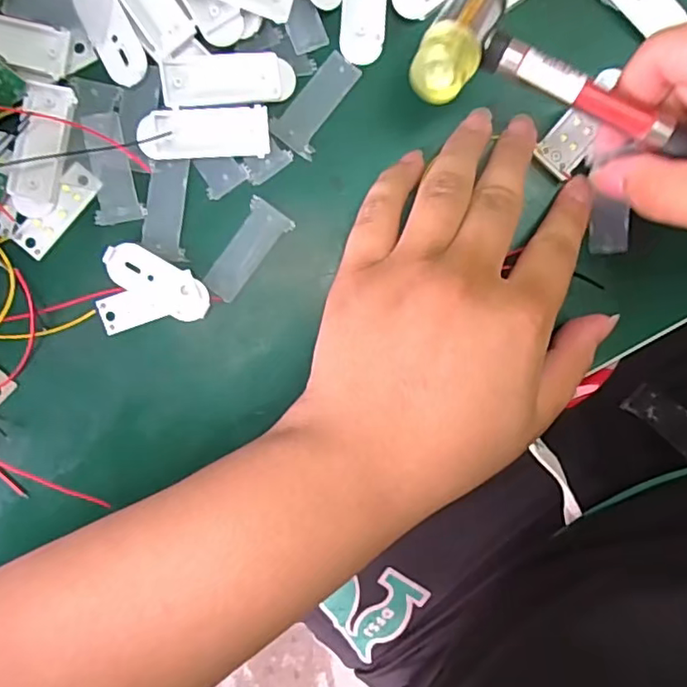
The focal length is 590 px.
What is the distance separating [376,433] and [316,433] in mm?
23

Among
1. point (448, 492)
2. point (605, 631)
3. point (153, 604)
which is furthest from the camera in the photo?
point (605, 631)

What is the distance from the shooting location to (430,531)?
0.435 meters

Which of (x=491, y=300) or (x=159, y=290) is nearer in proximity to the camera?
(x=491, y=300)

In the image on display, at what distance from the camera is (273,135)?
0.270 meters

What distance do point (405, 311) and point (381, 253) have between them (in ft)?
0.100

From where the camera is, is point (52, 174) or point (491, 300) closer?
point (491, 300)

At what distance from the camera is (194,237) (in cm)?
27.3

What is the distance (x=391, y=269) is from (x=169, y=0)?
6.11 inches

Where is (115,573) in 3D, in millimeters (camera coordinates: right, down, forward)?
(-81, 82, 212)

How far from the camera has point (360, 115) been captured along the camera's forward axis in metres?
0.277

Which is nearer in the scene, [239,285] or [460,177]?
[460,177]

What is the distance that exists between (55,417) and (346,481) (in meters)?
0.146

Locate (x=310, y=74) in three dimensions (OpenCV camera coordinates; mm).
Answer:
(-15, -123, 273)

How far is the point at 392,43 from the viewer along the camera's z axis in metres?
0.275

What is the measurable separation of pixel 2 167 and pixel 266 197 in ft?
0.383

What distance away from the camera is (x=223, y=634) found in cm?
20.9

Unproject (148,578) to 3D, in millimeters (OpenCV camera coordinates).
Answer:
(-69, 83, 209)

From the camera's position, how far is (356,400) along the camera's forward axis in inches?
9.01

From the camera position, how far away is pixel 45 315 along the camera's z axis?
268 mm

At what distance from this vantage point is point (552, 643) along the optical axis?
254mm

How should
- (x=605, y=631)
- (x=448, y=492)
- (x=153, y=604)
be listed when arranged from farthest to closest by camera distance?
(x=605, y=631)
(x=448, y=492)
(x=153, y=604)

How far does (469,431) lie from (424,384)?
0.025 metres
